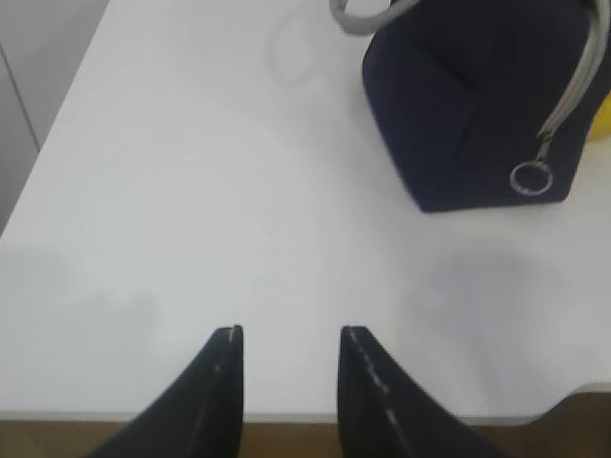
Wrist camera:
[request] If the arm is centered on the grey strap handle at (354, 25) and needs to be centered on the zipper at (582, 72), does it move right or left in the camera view?
[reply] right
[request] To push the grey strap handle at (354, 25) away from the gripper, which side of it should your hand go on, left or right, as seen from the camera?
[reply] left
[request] Is a left pan the correct fix for the bag at (486, 91) being off-centre?
[reply] no
